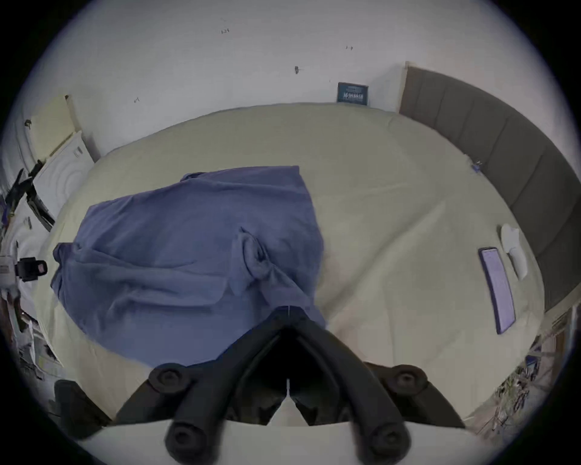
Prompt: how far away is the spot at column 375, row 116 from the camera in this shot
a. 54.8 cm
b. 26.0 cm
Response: a. 54.8 cm

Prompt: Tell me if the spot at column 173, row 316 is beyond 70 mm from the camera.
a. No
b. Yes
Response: b. Yes

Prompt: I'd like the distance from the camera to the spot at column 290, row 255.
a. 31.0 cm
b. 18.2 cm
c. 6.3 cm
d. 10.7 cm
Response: b. 18.2 cm

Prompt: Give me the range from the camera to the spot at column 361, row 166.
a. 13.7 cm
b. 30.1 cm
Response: b. 30.1 cm

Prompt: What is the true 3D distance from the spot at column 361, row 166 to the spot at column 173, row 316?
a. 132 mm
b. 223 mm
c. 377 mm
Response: c. 377 mm

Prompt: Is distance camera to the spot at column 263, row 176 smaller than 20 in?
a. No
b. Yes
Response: b. Yes

